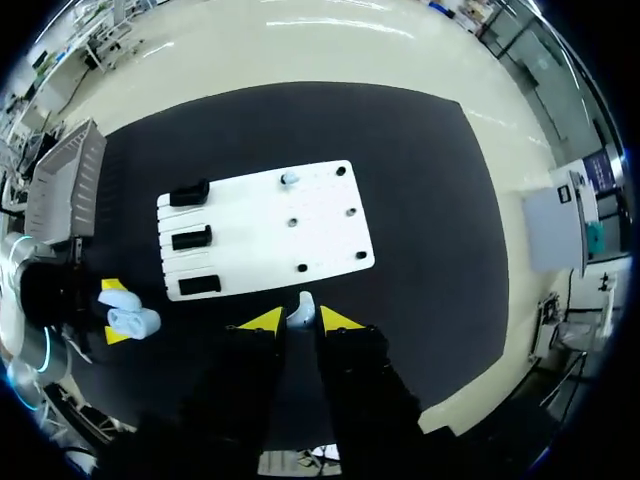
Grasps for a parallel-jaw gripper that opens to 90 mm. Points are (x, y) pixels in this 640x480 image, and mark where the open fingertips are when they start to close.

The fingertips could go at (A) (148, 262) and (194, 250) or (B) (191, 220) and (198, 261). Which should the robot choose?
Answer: B

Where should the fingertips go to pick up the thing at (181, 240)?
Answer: [[196, 225], [199, 255]]

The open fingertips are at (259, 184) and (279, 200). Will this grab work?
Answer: No

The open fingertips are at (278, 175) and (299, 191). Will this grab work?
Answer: Yes

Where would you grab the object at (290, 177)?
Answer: [[266, 174], [312, 194]]

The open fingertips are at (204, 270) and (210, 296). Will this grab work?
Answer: Yes

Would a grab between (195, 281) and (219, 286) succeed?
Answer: No

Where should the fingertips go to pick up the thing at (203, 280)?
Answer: [[201, 268], [207, 299]]

